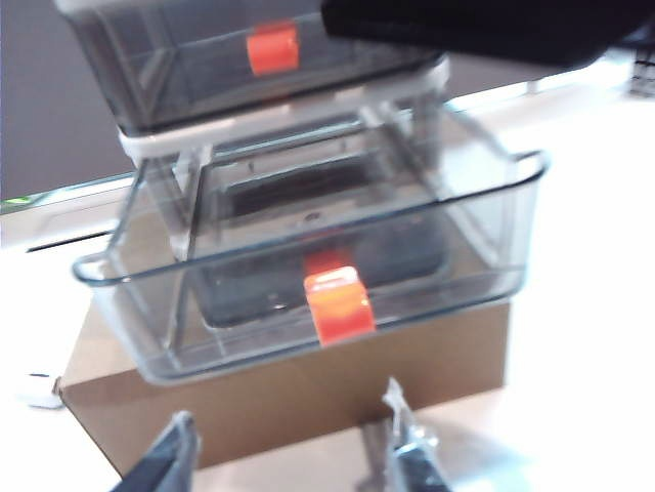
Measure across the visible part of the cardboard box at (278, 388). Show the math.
Physical size ~ 24.2 cm
Opposite edges: (60, 391), (499, 386)
Apparent size = sqrt((499 - 60)**2 + (391 - 386)**2) = 439 px
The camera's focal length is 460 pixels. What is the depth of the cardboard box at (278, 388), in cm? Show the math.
Distance from the camera = focal length * physical size / apparent size = 460 * 24.2 / 439 = 25.4 cm
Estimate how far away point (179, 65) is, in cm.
16.4
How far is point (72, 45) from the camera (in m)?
0.536
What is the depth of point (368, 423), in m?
0.289
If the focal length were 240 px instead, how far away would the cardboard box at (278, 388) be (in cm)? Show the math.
Distance from the camera = focal length * physical size / apparent size = 240 * 24.2 / 439 = 13.2 cm
